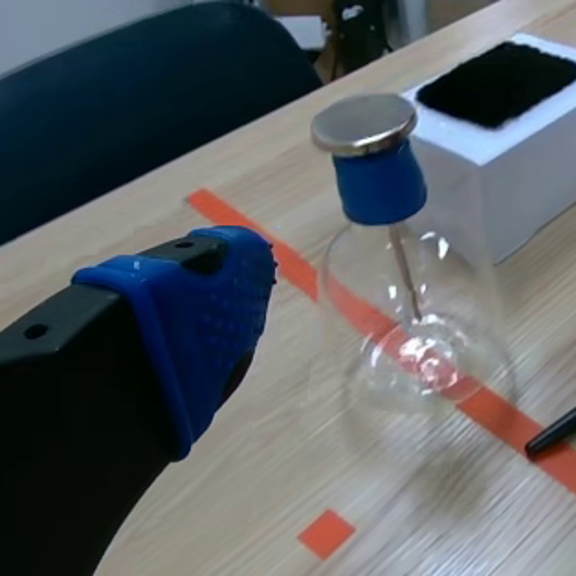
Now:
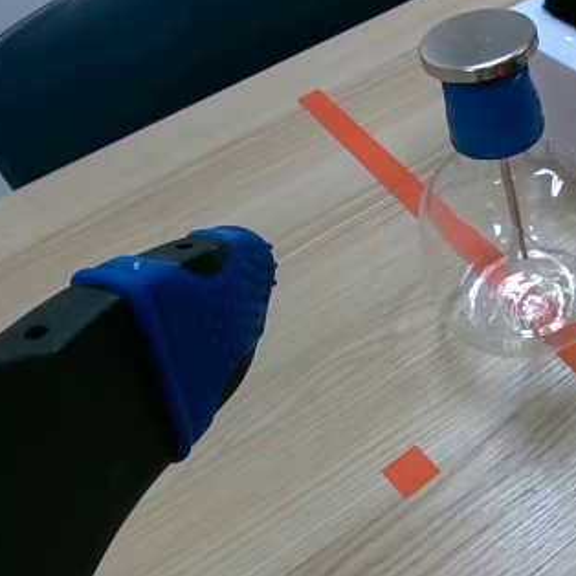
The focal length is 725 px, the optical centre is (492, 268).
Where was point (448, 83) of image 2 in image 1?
[338, 157]
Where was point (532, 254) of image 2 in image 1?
[426, 318]
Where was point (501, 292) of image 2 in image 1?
[399, 357]
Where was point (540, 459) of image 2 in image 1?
[451, 505]
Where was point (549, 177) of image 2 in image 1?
[436, 239]
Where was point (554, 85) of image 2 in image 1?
[433, 164]
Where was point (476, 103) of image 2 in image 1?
[364, 174]
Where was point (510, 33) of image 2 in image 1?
[392, 112]
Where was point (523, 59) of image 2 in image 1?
[405, 133]
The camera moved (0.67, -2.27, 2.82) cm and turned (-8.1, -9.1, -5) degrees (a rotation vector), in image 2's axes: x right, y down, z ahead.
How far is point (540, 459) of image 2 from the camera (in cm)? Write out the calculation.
In image 1: (451, 505)
Lens distortion: small
Without the rotation = (451, 505) rotated by (8.1, 9.1, 5) degrees = (550, 397)
Shift in y = 397 - 459 = -62 px
Pixels from centre = 397 - 268 = 129 px
Depth = (focal length × move down - pixels from centre × move ahead) / shift = (725 × (-2.27) - 129 × 2.82) / (-62) = (-1645.75 - 363.78) / (-62) = -2009.53 / (-62) = 32.4 cm
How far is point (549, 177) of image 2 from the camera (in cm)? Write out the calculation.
In image 1: (436, 239)
Lens distortion: small
Without the rotation = (436, 239) rotated by (8.1, 9.1, 5) degrees = (559, 135)
Shift in y = 135 - 177 = -42 px
Pixels from centre = 135 - 268 = -133 px
Depth = (focal length × move down - pixels from centre × move ahead) / shift = (725 × (-2.27) - (-133) × 2.82) / (-42) = (-1645.75 - (-375.06)) / (-42) = -1270.69 / (-42) = 30.3 cm
